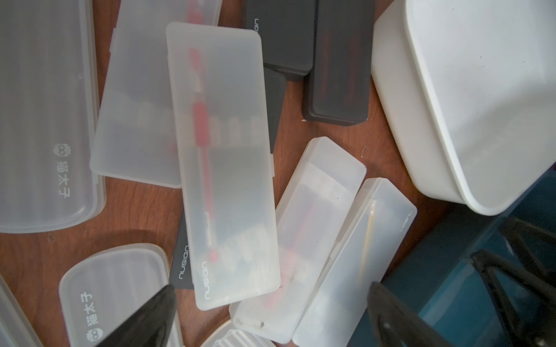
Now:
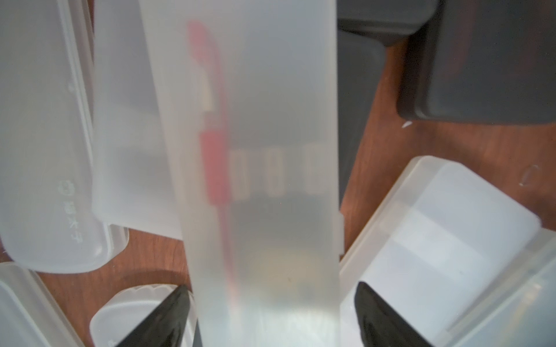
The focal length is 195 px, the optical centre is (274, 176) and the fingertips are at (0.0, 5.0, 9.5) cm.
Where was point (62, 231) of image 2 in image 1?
[51, 188]
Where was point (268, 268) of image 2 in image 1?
[232, 185]
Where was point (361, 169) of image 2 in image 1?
[282, 147]
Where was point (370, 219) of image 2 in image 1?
[290, 177]
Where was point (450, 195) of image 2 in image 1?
[327, 155]
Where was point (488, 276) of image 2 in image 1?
[350, 201]
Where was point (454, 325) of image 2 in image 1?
[339, 236]
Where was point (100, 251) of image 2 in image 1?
[83, 209]
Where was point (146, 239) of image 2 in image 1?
[122, 202]
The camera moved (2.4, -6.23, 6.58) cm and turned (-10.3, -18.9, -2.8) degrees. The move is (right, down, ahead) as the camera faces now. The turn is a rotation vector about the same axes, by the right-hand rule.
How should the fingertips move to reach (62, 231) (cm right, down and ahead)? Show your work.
In image 1: (51, 188)
Lens distortion: small
Corrected for the turn = (51, 188) rotated by (10.3, 18.9, 2.8) degrees = (161, 147)
Disparity in x = 161 - 62 = 99 px
Pixels from centre = 161 - 274 = -113 px
Depth = (focal length * move right - pixels from centre * move ahead) / disparity = (195 * 2.4 - (-113) * 6.58) / 99 = (468 - (-743.54)) / 99 = 1211.54 / 99 = 12.2 cm
Right of the camera ~ -13.3 cm
Down from the camera ~ 3.2 cm
Offset = (right, down, depth) - fingertips = (-13.3, 3.2, 12.2) - (0.0, 5.0, 9.5) = (-13.3, -1.8, 2.7) cm
Between the fingers? no
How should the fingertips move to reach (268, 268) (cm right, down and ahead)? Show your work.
In image 1: (232, 185)
Lens distortion: small
Corrected for the turn = (232, 185) rotated by (10.3, 18.9, 2.8) degrees = (298, 149)
Disparity in y = 149 - 268 = -119 px
Pixels from centre = 149 - 176 = -27 px
Depth = (focal length * move down - pixels from centre * move ahead) / disparity = (195 * (-6.23) - (-27) * 6.58) / (-119) = (-1214.85 - (-177.66)) / (-119) = -1037.19 / (-119) = 8.7 cm
Right of the camera ~ -0.2 cm
Down from the camera ~ 3.8 cm
Offset = (right, down, depth) - fingertips = (-0.2, 3.8, 8.7) - (0.0, 5.0, 9.5) = (-0.2, -1.2, -0.8) cm
Between the fingers? maybe
